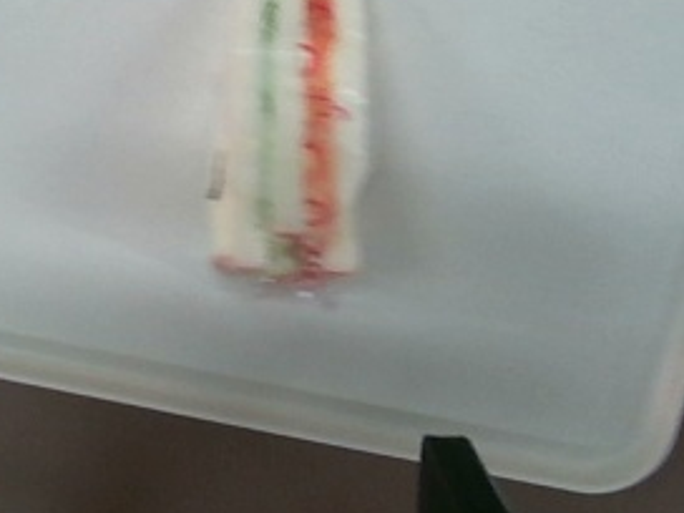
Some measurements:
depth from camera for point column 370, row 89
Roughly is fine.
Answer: Approx. 0.42 metres.
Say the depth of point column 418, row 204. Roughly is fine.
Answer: Approx. 0.43 metres.
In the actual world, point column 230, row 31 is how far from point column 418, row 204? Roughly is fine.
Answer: Approx. 0.11 metres.
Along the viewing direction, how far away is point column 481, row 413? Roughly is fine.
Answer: Approx. 0.47 metres.
